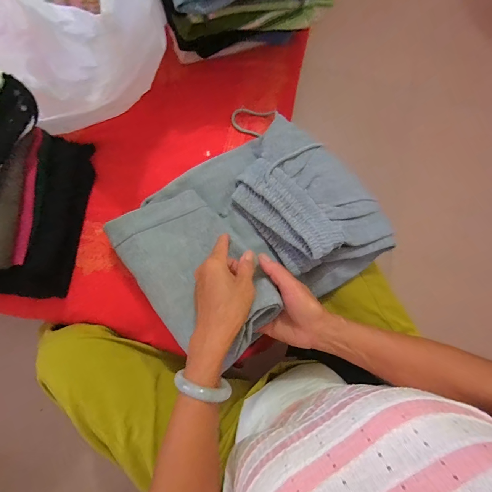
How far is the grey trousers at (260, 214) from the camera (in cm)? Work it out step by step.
Opposite edges: (151, 307), (348, 169)
Actual span: about 33.8 cm
Span in pixels = sqrt((348 - 151)^2 + (307 - 169)^2) = 241 px
Focal length: about 290 px
Depth = focal length * actual span / span in pixels = 290 * 33.8 / 241 = 40.7 cm
